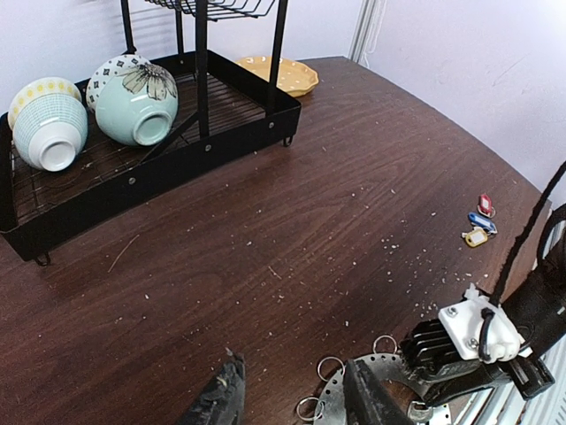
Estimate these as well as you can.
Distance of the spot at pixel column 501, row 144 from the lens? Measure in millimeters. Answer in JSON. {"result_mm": 602}
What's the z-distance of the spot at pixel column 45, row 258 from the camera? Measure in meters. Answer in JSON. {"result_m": 0.248}
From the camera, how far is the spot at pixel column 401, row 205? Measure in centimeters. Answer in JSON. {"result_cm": 39.6}
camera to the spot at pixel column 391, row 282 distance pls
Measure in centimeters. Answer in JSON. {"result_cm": 31.2}
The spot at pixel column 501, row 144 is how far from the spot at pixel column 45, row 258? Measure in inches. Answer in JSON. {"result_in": 35.5}
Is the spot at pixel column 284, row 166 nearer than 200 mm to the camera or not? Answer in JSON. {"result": false}
